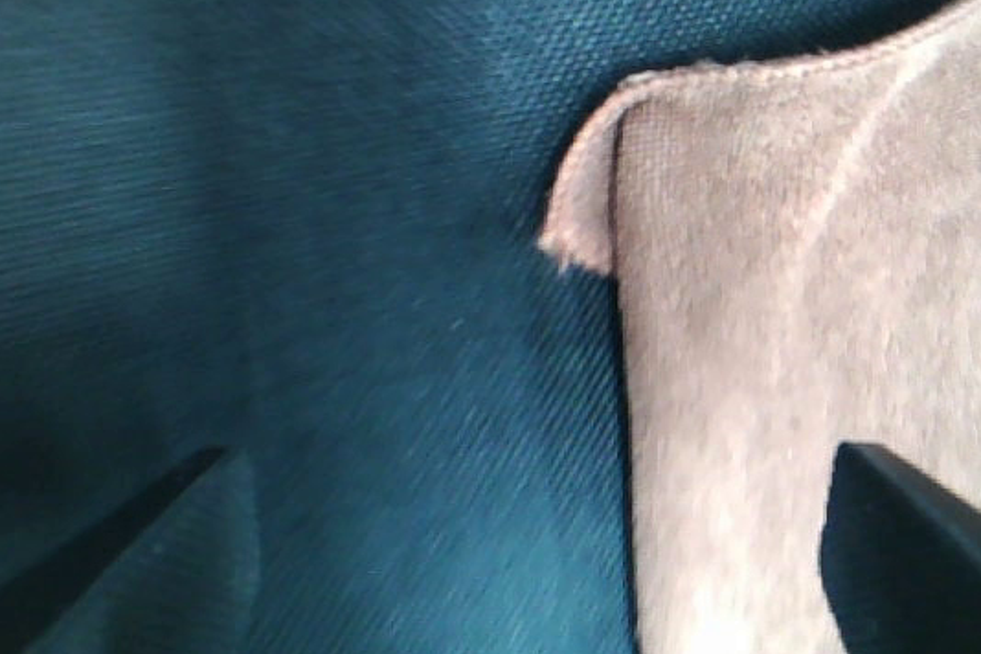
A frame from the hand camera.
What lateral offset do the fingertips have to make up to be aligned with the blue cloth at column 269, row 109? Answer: Left 0.039 m
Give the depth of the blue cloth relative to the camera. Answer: 0.134 m
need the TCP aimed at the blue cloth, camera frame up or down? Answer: Up
